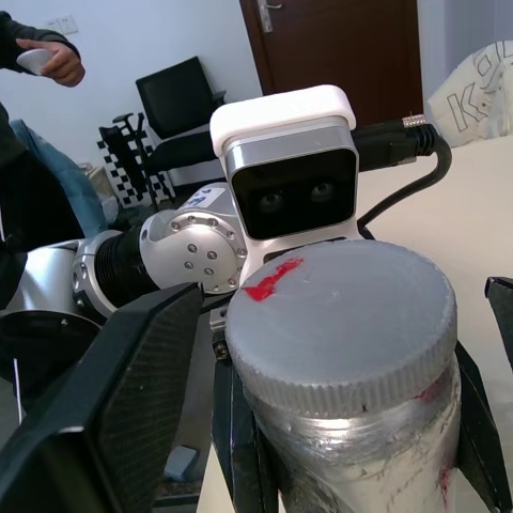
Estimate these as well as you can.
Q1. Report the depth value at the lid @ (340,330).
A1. ~7 cm

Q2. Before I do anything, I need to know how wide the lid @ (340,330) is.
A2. ~4 cm

